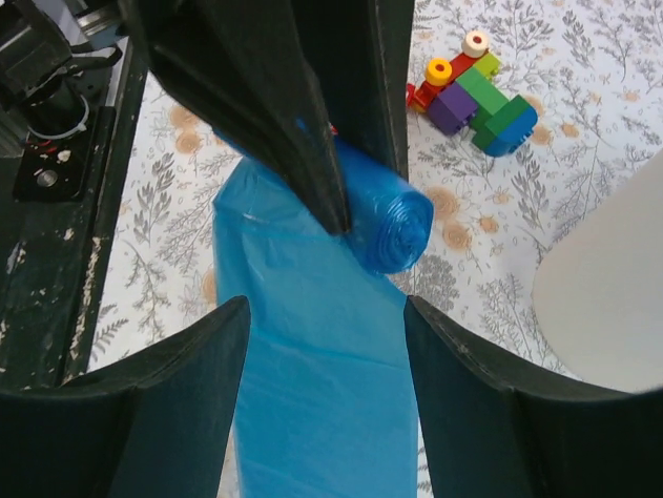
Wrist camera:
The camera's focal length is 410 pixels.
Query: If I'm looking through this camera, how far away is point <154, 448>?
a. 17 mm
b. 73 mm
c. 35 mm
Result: b
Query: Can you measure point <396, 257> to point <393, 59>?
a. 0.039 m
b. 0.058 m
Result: b
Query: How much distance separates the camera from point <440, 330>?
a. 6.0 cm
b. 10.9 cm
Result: b
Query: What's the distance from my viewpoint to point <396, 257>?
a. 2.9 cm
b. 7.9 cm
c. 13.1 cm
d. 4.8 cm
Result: c
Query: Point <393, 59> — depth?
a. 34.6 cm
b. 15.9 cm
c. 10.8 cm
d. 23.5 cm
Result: c
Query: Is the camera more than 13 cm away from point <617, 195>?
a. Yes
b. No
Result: a
